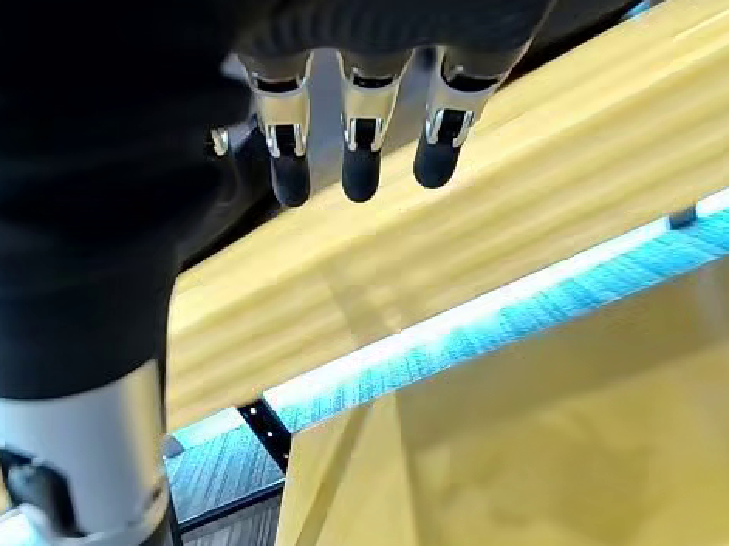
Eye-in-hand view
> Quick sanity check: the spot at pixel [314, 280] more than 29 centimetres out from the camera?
Nope
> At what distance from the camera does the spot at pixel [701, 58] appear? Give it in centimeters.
14.1 centimetres
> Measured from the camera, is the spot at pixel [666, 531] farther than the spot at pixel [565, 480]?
Nope
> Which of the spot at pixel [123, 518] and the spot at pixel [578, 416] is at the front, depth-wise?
The spot at pixel [123, 518]
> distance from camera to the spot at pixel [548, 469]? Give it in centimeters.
46.8 centimetres
